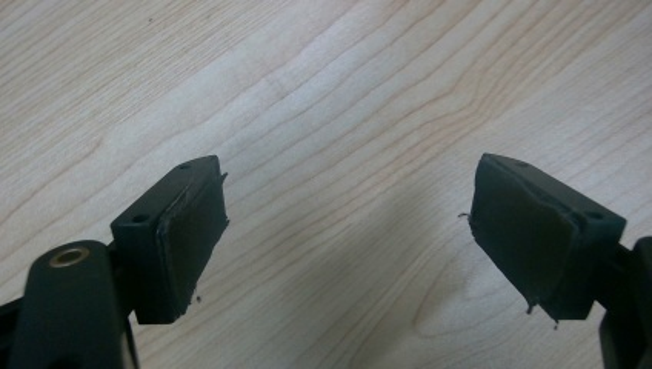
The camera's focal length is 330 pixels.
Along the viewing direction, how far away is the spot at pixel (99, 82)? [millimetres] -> Its depth is about 136 mm.
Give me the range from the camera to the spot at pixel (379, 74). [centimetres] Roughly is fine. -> Approximately 13 cm.
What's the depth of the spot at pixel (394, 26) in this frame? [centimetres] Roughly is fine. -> Roughly 13 cm from the viewpoint.
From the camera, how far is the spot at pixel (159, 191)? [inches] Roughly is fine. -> Approximately 3 in.
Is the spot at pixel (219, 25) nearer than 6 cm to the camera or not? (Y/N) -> N
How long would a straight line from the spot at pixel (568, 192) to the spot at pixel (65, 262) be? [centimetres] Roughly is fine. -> Roughly 11 cm.
